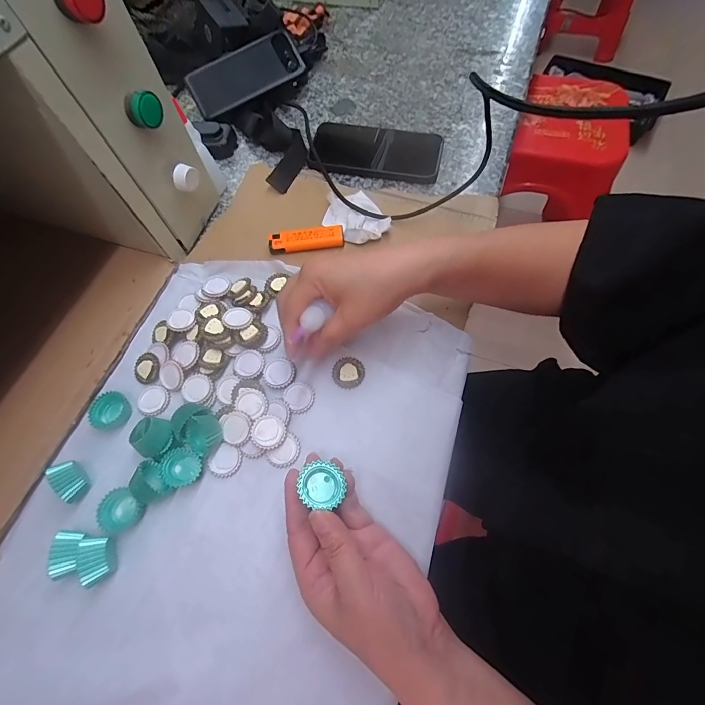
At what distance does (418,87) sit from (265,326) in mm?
436

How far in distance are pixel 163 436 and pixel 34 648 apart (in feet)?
0.524

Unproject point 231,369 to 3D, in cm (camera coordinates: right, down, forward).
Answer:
(-11.2, 1.5, 34.5)

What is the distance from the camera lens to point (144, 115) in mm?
302

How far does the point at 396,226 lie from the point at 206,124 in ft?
0.969

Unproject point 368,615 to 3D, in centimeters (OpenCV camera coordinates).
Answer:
(0.9, 15.5, 22.8)

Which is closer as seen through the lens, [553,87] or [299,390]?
[299,390]

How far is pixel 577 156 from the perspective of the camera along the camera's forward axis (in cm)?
80.6

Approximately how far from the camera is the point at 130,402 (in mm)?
340

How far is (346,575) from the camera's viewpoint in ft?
0.772

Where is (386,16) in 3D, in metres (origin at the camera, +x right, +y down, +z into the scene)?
(0.057, -0.565, 0.615)

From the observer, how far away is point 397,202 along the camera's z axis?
43.6 cm

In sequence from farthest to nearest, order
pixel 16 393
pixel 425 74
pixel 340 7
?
pixel 340 7 > pixel 425 74 > pixel 16 393

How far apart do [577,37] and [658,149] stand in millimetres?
651

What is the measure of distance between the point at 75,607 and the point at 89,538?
0.147 ft

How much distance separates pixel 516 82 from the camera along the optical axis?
0.523 m

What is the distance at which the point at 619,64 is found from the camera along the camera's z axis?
71.01 inches

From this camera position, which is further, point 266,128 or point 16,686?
point 266,128

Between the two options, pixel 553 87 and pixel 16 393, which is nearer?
pixel 16 393

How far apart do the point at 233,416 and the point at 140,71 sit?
29.9 cm

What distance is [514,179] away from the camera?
863mm

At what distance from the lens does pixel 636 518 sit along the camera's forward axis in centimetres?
23.5

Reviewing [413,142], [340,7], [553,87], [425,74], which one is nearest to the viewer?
[413,142]
